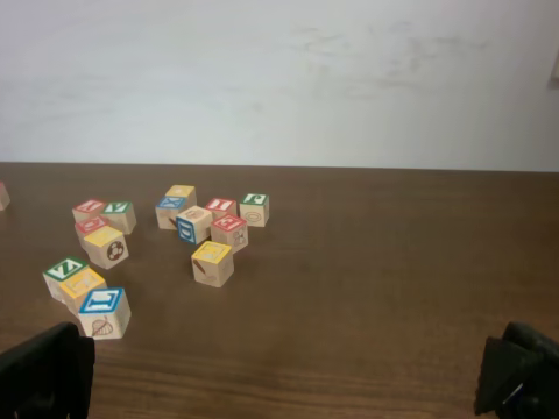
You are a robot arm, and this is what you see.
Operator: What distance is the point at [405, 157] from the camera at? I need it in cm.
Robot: It's 61.0 cm away.
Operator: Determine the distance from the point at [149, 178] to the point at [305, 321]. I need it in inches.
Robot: They're about 15.0 in apart.
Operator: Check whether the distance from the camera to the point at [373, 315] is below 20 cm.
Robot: nope
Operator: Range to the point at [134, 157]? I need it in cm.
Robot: I'd estimate 64.7 cm.
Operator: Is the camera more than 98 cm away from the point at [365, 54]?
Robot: nope
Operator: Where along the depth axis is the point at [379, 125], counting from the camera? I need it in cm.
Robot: 58.7 cm.
